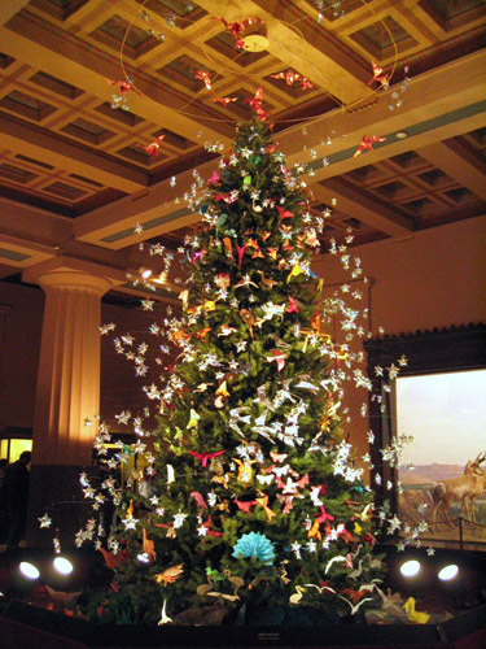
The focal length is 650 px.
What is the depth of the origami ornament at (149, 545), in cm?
255.9
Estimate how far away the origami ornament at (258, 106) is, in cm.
304.1
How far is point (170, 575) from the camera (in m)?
2.418
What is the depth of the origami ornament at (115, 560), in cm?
277.5
